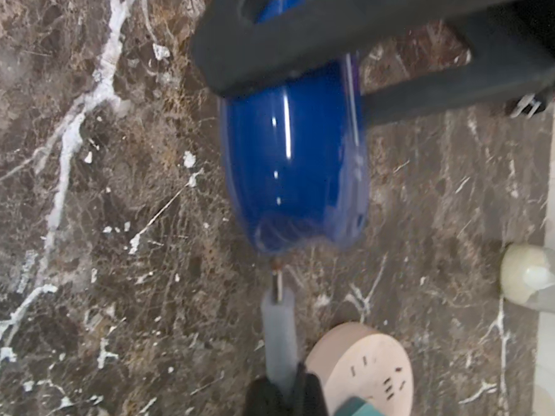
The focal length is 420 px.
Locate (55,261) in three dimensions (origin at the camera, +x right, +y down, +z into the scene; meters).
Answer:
(-0.116, 0.025, 0.228)

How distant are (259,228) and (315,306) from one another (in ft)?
0.784

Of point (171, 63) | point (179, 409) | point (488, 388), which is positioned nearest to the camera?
point (171, 63)

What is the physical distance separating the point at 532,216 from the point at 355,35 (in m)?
0.530

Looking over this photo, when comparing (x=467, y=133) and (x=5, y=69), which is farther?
(x=467, y=133)

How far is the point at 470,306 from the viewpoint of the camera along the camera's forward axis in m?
0.449

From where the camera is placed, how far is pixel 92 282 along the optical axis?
0.239 meters

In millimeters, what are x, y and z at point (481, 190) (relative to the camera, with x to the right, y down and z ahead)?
(219, -19, 448)

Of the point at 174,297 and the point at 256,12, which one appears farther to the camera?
the point at 174,297

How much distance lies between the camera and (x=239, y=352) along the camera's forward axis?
296mm

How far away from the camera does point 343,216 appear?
0.105m

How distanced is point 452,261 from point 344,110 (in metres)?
0.370

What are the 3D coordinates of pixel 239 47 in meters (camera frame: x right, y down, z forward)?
(-0.008, -0.032, 0.087)

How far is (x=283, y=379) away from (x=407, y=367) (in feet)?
0.961

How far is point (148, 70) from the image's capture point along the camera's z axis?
0.244 m

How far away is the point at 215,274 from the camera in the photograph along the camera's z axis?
0.281 metres

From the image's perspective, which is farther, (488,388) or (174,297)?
(488,388)

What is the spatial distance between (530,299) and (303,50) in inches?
18.87

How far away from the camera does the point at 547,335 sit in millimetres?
568

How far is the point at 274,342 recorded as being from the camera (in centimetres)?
9.0

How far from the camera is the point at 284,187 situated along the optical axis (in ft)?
0.311

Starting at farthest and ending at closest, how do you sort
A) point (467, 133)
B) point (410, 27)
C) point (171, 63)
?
point (467, 133)
point (171, 63)
point (410, 27)

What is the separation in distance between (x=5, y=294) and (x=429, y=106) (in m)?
0.214
